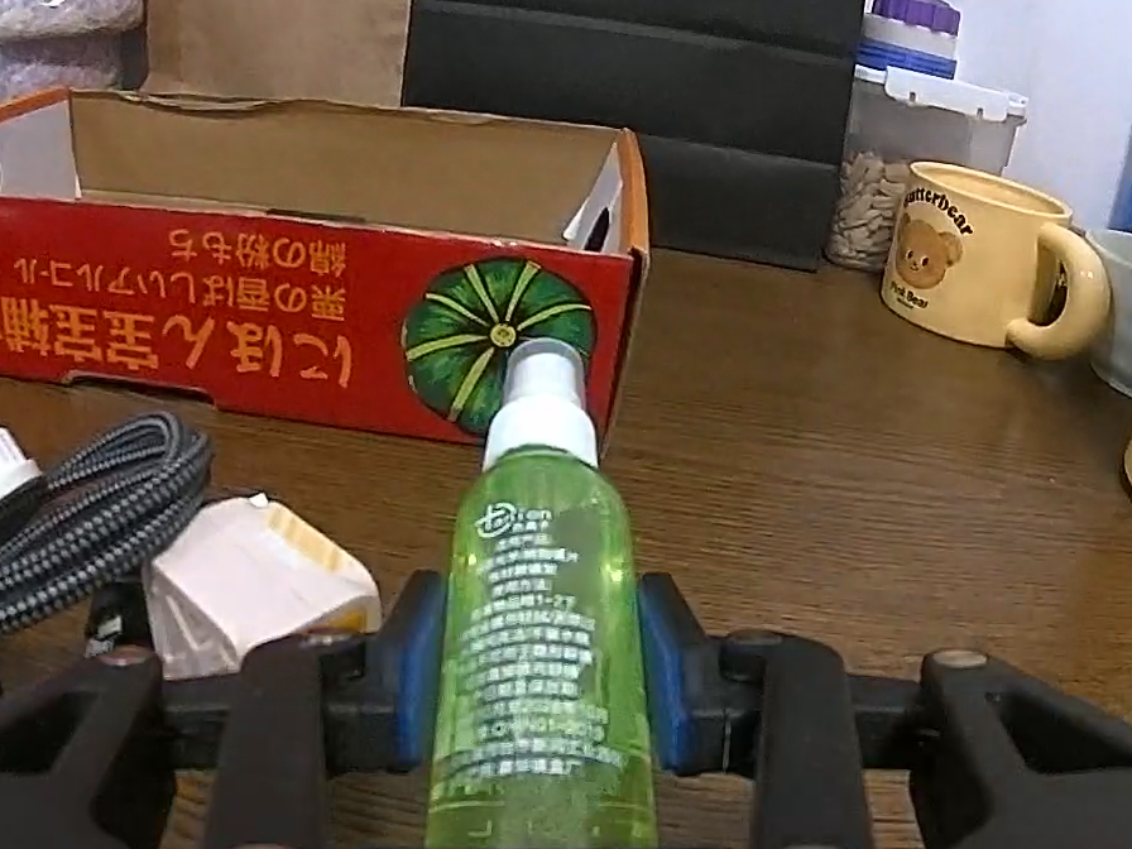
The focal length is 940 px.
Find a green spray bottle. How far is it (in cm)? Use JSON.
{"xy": [542, 740], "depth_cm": 9.8}
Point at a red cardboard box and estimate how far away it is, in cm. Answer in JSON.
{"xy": [353, 267], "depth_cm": 28.0}
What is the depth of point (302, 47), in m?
0.564
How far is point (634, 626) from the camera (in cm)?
11.9
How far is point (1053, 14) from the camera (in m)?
0.558
